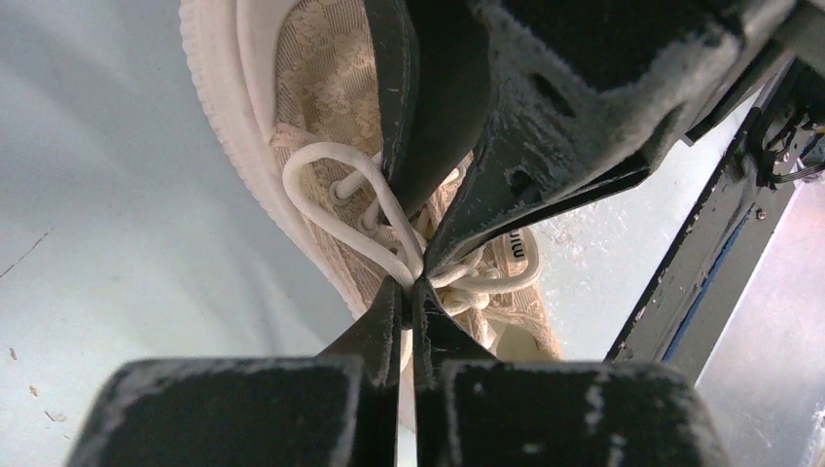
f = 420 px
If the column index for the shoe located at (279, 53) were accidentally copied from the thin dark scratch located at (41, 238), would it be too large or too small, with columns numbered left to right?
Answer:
Too small.
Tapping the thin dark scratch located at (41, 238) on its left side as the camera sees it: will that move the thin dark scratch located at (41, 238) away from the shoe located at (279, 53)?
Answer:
No.
